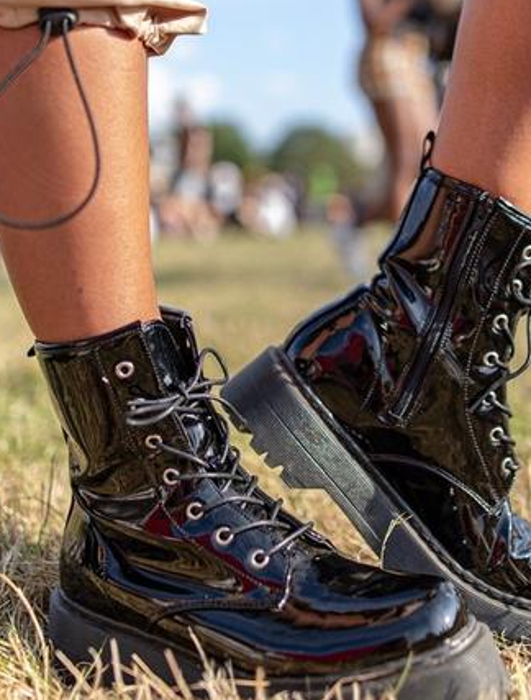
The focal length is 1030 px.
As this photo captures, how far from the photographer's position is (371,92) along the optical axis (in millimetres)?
5317

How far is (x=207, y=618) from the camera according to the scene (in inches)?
41.4

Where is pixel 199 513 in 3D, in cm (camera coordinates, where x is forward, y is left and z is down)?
(109, 7, 17)

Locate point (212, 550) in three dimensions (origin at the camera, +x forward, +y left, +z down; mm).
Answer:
(1068, 55, 208)

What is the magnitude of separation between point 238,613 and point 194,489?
14cm

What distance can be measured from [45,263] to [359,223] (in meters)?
4.98

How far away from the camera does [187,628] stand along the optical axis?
106 centimetres

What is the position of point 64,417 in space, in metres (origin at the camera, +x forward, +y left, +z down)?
(1.13, 0.22, 0.07)

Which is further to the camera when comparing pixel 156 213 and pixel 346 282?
pixel 156 213

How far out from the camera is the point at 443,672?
3.14 feet

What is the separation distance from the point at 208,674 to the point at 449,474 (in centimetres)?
41

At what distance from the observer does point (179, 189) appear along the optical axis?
19.1m

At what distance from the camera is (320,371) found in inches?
52.8

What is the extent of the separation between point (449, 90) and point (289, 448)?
484mm

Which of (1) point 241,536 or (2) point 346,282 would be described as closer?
(1) point 241,536

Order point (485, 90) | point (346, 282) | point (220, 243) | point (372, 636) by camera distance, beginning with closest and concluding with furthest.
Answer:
point (372, 636), point (485, 90), point (346, 282), point (220, 243)

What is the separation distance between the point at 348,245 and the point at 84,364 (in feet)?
17.7

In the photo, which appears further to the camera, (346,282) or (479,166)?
(346,282)

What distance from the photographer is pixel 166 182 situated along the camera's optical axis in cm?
2314

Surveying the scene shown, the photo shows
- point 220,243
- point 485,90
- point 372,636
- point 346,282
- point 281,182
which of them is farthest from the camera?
point 281,182

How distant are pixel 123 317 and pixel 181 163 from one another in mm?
16410

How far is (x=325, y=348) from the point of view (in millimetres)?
1350

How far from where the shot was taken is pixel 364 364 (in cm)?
130
